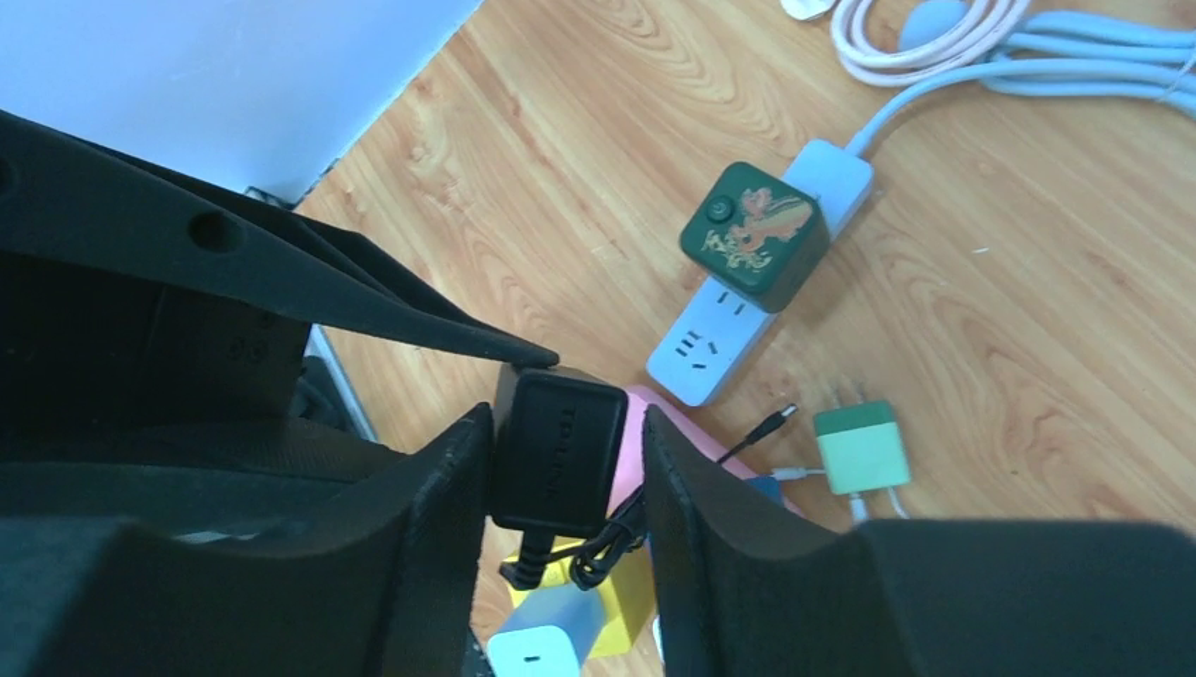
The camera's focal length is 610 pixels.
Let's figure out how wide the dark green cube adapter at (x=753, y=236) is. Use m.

0.069m

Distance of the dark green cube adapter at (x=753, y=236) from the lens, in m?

0.303m

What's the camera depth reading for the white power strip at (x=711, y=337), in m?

0.366m

